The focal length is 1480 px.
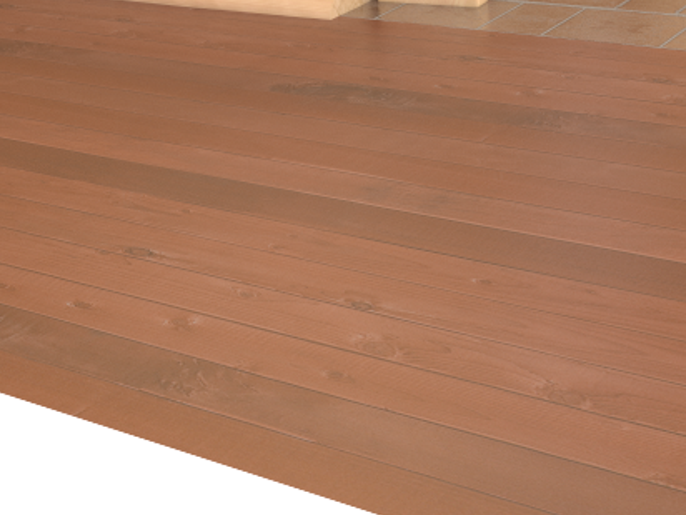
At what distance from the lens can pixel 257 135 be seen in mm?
5181

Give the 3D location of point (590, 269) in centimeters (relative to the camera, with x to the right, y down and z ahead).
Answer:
(66, 3, 398)

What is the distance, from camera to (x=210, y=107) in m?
5.51

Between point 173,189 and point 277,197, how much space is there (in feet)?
1.23

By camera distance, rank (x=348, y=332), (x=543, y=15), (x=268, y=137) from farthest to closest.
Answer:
1. (x=543, y=15)
2. (x=268, y=137)
3. (x=348, y=332)

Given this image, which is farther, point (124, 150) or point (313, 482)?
point (124, 150)

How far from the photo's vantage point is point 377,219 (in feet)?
14.5

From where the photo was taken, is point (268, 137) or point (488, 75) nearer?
point (268, 137)

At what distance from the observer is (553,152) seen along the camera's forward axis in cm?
477

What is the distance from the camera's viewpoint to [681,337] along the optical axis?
11.8 feet

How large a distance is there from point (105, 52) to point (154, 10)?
0.64 meters

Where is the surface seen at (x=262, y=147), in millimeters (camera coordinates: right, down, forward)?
(-278, -378, 5068)

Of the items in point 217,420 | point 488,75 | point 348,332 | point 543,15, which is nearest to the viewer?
point 217,420

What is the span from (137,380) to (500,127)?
187cm

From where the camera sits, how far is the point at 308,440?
11.0 feet

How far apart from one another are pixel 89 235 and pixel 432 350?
1.34 metres

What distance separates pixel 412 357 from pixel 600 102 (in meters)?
1.86

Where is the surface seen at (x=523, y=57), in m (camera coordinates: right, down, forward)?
(0.70, -0.78, 5.70)

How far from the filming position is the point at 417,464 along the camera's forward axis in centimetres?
321

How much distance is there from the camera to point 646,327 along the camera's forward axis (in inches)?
144

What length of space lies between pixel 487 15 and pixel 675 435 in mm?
3378

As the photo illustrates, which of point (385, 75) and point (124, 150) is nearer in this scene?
point (124, 150)

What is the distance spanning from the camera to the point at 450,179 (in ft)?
15.2
